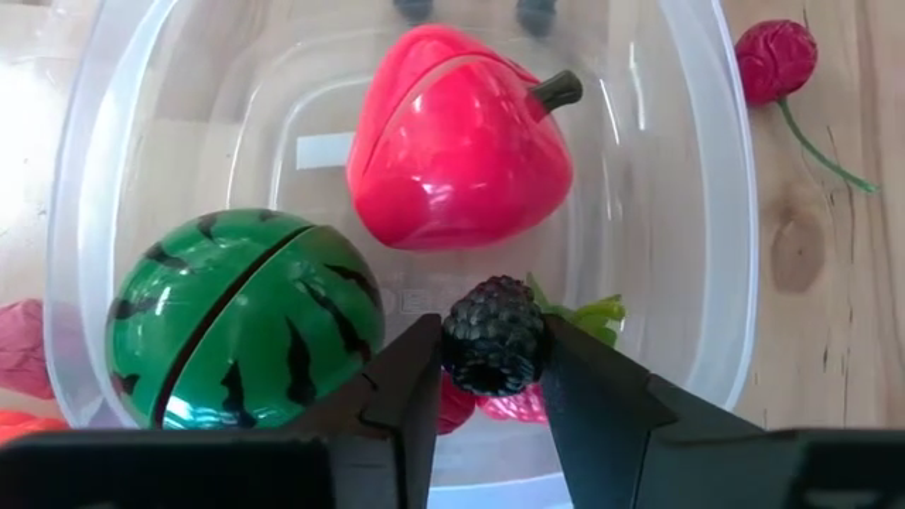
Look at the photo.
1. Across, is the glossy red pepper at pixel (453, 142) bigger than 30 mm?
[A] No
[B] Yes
B
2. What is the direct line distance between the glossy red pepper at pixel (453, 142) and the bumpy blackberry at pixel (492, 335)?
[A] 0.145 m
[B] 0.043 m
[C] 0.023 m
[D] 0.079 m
B
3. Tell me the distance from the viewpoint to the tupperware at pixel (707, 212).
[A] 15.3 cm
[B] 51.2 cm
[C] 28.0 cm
A
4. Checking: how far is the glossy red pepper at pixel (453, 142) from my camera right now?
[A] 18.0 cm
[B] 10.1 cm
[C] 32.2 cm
B
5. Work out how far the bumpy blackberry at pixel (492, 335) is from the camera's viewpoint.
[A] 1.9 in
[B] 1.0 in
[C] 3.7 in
C
